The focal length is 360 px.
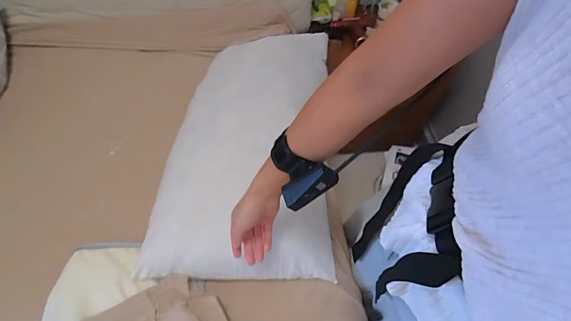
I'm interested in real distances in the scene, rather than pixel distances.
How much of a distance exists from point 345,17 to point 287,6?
0.24 metres

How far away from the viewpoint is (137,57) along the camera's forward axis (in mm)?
1150

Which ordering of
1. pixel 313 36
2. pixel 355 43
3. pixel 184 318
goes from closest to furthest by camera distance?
pixel 184 318 < pixel 313 36 < pixel 355 43

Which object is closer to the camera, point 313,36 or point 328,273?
point 328,273

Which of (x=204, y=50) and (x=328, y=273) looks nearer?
(x=328, y=273)

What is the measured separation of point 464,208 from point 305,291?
0.47m

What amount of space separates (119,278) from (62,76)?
0.72 m

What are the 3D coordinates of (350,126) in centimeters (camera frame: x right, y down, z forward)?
(7.3, -3.8, 39.9)

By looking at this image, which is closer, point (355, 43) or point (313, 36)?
point (313, 36)

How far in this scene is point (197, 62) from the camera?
117.6 centimetres

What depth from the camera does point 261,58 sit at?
0.86 meters

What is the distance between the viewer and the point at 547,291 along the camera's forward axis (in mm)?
199

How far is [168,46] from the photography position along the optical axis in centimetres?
116.4

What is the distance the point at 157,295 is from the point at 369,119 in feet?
1.75

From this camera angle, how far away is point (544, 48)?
181 mm

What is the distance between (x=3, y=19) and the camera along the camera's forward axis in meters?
1.08

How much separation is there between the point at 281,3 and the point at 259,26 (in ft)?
0.34

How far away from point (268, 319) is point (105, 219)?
49.0cm

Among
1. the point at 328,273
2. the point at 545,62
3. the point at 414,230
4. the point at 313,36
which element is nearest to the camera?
the point at 545,62

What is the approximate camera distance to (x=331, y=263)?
0.70 metres

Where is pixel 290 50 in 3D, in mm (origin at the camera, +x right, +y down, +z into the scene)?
(14, -272, 890)

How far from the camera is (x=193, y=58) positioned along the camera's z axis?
116.9 cm

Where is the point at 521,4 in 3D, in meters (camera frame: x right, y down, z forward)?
(0.141, -0.093, 0.215)
